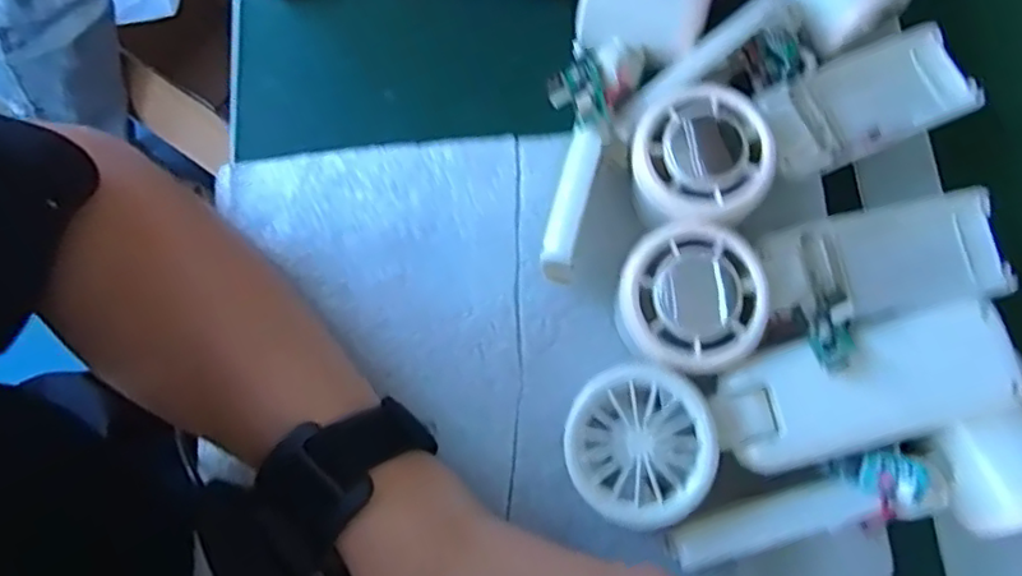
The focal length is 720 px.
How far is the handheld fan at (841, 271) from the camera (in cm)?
28.8
